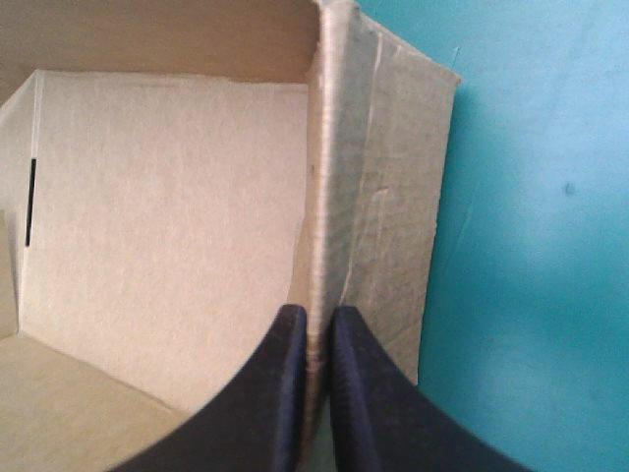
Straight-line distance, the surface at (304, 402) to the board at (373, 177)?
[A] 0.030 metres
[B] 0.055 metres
B
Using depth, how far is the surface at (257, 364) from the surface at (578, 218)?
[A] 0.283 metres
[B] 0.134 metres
B
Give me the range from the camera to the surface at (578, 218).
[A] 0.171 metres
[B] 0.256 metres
A
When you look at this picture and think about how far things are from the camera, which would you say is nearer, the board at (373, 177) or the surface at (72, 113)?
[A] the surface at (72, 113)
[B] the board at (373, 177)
B
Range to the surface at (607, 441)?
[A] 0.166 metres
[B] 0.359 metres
A
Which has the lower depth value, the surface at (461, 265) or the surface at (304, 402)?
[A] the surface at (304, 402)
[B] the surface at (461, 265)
A
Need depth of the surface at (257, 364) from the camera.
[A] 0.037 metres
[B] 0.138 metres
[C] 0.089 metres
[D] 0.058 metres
C
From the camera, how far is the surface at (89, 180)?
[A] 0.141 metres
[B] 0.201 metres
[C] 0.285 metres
C
